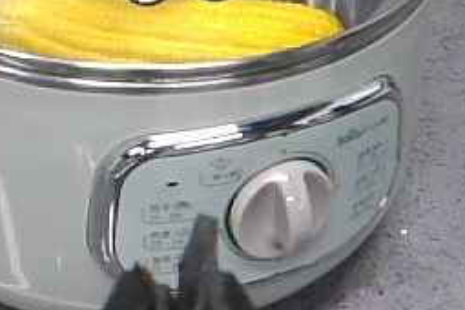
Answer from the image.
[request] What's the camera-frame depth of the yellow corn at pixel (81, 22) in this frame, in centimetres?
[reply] 38.3 centimetres
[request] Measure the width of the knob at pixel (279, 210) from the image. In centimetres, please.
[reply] 3.8 centimetres
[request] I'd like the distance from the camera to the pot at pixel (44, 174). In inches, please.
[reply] 11.5 inches
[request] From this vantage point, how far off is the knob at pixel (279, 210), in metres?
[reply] 0.297 metres
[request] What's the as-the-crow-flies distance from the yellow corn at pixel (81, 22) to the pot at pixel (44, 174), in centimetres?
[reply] 10.9 centimetres
